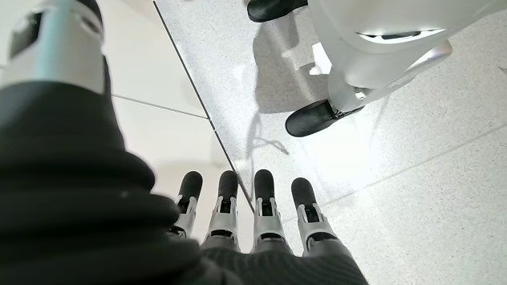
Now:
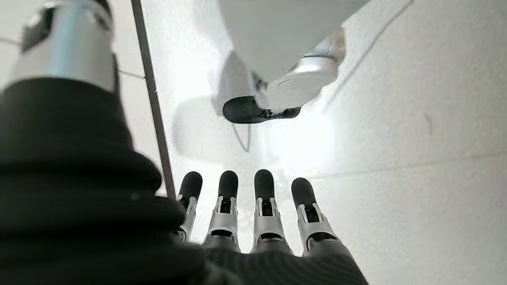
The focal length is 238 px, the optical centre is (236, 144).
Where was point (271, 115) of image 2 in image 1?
[339, 116]
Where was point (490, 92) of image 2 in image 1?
out of view
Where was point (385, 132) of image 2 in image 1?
[467, 97]
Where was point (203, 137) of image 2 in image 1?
[274, 160]
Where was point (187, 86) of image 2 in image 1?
[244, 115]
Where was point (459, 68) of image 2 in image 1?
out of view
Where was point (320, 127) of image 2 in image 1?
[395, 113]
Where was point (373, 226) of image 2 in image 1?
[496, 203]
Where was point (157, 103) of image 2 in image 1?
[221, 140]
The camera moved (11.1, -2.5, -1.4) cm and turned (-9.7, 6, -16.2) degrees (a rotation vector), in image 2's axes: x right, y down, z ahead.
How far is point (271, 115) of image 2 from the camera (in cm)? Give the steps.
Match in image 1: (339, 116)
Lens distortion: small
With the camera's turn undone = (339, 116) rotated by (9.7, -6, 16.2) degrees = (322, 103)
Disparity in x = 322 - 271 = 51 px
Pixels from centre = 322 - 236 = 86 px
Depth = (focal length * move right - pixels from centre * move ahead) / disparity = (238 * 11.1 - 86 * (-1.4)) / 51 = (2641.8 - (-120.4)) / 51 = 2762.2 / 51 = 54.2 cm
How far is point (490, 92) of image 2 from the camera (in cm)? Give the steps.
Match in image 1: out of view, so can't triangulate
Depth ~ 50.0 cm
